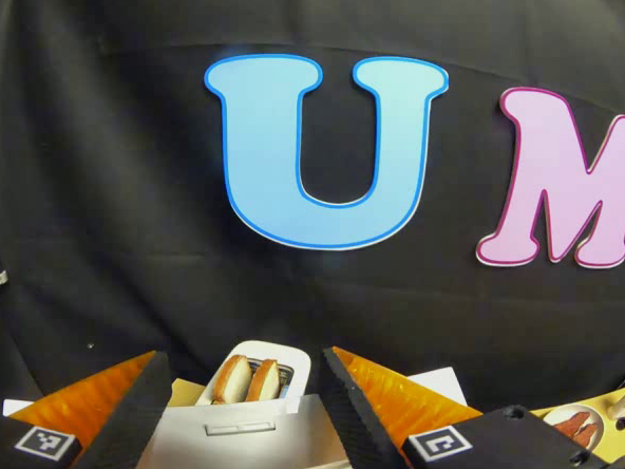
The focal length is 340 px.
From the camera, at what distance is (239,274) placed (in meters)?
0.51

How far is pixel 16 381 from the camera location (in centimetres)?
48.6

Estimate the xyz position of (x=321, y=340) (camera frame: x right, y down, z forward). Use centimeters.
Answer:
(2.1, 19.9, 53.6)

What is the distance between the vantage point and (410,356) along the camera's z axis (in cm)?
53.3

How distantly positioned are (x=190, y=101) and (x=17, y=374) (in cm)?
78.4

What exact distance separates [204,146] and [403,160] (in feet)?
0.90

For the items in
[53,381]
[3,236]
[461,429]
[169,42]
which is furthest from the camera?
[53,381]

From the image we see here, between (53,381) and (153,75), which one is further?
(53,381)

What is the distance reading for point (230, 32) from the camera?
374 millimetres

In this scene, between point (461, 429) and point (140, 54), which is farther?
point (140, 54)

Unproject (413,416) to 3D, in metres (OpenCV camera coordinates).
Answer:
(0.039, 0.072, 0.099)

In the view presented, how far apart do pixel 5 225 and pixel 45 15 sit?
1.533 ft

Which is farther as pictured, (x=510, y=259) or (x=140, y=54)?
(x=510, y=259)

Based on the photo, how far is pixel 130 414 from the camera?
89 mm

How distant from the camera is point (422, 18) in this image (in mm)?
357

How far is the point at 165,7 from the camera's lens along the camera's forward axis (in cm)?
35.0

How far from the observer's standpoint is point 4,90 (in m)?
0.36

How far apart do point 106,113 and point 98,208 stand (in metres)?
0.18

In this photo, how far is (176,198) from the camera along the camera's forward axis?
469 millimetres

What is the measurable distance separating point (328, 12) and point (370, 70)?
10.8 cm

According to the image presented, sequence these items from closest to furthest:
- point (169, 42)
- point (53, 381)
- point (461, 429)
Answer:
point (461, 429) → point (169, 42) → point (53, 381)

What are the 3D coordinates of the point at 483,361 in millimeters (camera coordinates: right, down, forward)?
(325, 261, 524)

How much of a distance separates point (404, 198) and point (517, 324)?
334mm
